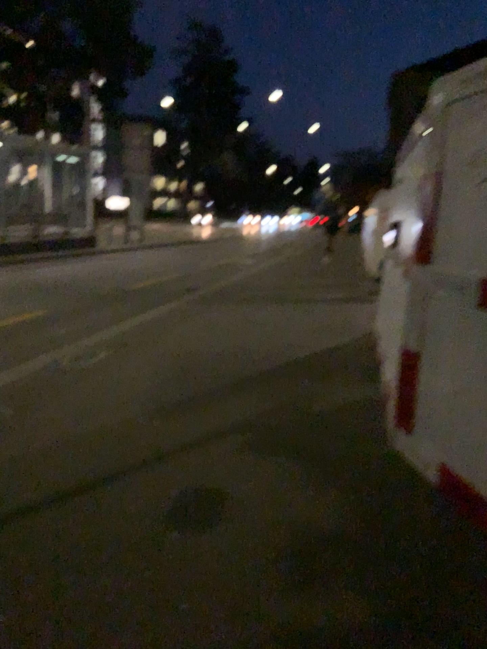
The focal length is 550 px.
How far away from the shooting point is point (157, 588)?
198 centimetres

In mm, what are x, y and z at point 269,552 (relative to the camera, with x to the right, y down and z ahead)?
(107, 960, 2223)

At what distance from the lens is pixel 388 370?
438 centimetres

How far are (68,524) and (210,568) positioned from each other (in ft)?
2.21

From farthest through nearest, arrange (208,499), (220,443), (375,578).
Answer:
(220,443) > (208,499) > (375,578)

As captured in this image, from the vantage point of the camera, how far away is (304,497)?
269 cm

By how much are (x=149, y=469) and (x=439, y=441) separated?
1.54 meters

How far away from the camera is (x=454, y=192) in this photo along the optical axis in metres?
2.85

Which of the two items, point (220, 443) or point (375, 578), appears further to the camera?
point (220, 443)

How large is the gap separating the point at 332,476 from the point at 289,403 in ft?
3.77

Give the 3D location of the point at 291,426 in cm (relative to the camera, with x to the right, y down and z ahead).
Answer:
(33, 72, 361)

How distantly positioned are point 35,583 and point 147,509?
606mm

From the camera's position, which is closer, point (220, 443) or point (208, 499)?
point (208, 499)

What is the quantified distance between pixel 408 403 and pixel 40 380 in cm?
280

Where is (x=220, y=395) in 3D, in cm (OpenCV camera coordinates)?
(-17, 59, 413)

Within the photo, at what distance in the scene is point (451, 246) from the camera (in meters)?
2.84

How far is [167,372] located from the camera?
184 inches

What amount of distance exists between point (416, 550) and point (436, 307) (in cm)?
127

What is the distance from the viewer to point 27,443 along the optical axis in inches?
123

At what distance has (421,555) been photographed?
88.1 inches

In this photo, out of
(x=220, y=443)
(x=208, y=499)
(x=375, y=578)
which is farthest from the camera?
(x=220, y=443)

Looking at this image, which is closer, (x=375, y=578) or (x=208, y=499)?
(x=375, y=578)

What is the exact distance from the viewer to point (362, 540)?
7.67 feet
